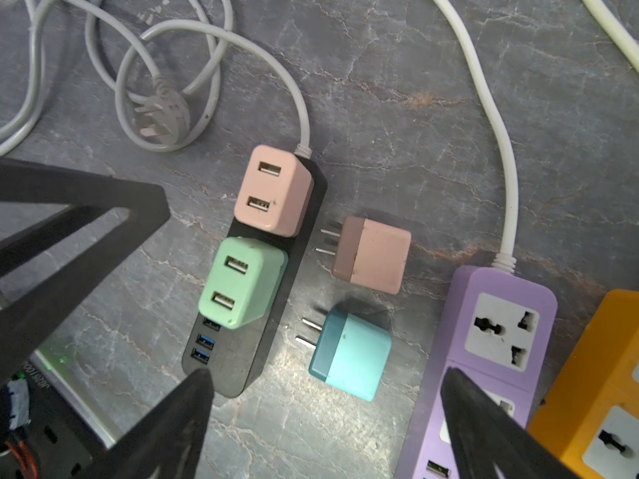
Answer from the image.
Query: Which side of the green plug @ (248, 265) needs a block so the teal plug @ (352, 350) can't slide sideways into it, left or right, from the camera's view?
Result: Right
Query: After an up-down flip of the picture, where would the green plug @ (248, 265) sit relative to the teal plug @ (352, 350): left or right?
Result: Left
Query: Reading the image line by line, starting at the top like a page of text, which of the teal plug @ (352, 350) or the green plug @ (248, 265) comes later?
Result: The teal plug
